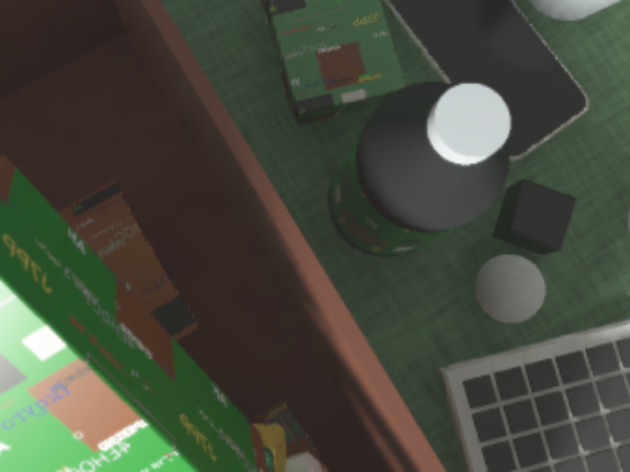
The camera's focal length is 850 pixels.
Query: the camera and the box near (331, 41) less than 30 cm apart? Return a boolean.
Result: false
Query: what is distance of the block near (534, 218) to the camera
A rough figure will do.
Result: 51 cm
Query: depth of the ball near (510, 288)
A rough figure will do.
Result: 49 cm
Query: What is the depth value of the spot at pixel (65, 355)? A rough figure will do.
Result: 25 cm
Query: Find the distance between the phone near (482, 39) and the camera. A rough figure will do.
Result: 54 cm
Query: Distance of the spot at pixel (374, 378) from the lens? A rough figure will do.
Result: 35 cm
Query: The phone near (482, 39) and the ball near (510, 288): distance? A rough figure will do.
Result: 16 cm
